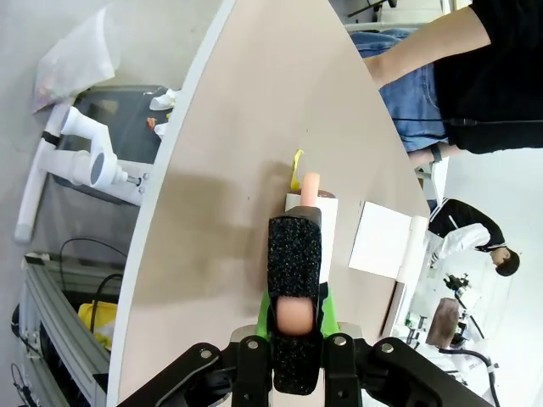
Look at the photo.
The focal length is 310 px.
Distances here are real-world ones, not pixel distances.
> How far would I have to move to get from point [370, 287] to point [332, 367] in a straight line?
532 millimeters
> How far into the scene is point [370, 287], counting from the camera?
574 millimeters
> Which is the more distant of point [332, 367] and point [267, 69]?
point [267, 69]
